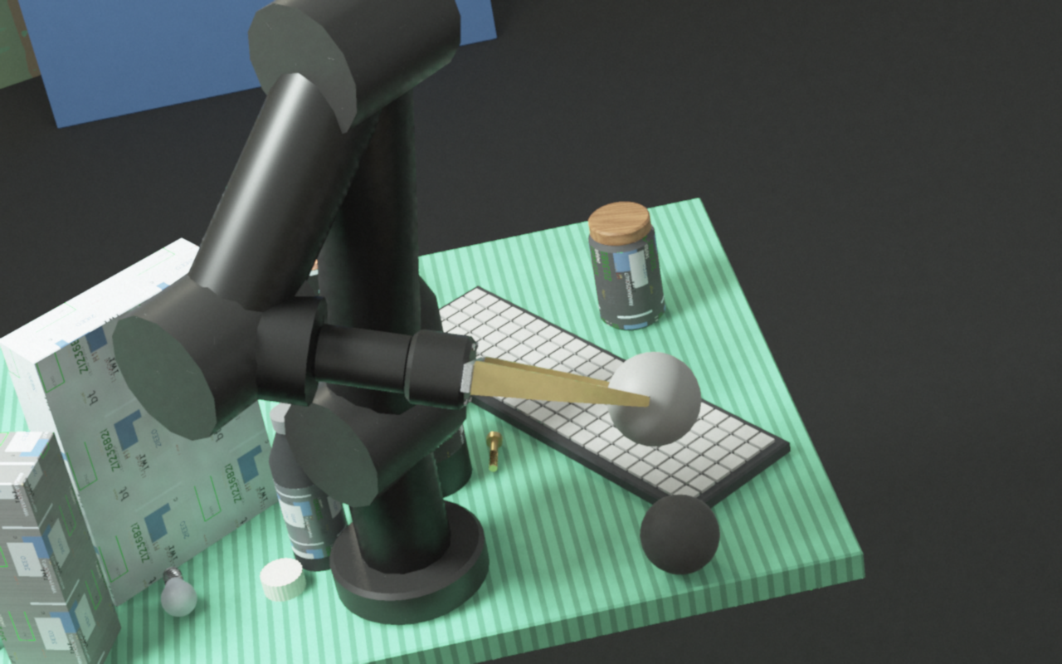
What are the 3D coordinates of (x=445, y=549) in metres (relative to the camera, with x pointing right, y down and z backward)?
(-0.072, 0.184, -1.775)

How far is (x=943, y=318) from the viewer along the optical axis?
321.4 cm

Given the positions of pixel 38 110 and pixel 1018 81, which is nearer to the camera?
pixel 1018 81

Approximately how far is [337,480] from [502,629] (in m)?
0.186

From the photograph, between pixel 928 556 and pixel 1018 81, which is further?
pixel 1018 81

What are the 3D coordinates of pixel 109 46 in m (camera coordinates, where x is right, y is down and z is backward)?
(-0.830, -0.562, -4.133)

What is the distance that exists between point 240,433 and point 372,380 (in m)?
0.421

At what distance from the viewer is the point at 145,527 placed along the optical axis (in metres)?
1.827

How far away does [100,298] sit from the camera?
1758mm

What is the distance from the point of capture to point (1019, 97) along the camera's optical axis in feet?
12.275

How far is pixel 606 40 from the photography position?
4.177 meters

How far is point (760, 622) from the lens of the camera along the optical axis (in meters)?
2.714

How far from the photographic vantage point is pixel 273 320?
4.791 feet

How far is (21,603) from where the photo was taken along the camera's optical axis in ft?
5.633

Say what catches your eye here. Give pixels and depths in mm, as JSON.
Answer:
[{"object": "cap", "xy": [283, 579], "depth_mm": 1804}, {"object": "box", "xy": [124, 451], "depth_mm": 1783}]

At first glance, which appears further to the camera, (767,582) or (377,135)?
(767,582)

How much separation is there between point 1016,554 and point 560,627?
117.8 centimetres

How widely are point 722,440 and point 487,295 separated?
14.30 inches
